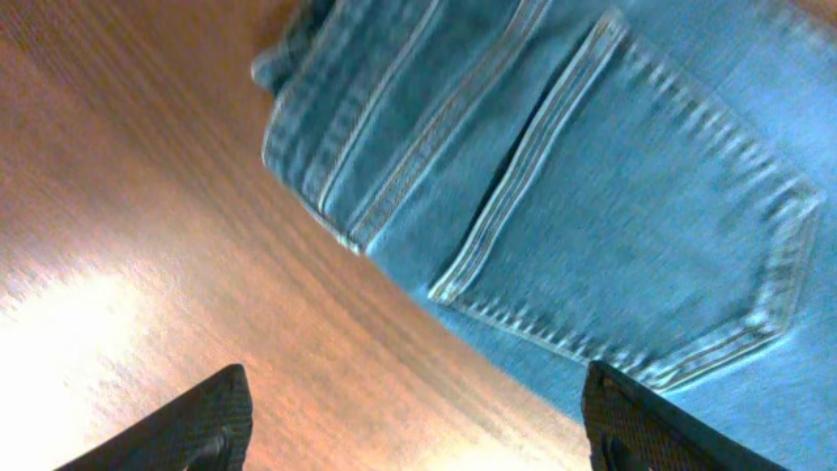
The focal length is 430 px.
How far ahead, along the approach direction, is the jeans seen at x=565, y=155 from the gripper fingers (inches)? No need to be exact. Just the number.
5

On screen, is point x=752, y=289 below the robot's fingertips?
no

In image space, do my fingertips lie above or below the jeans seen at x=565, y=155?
below

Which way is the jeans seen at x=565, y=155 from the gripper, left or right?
right

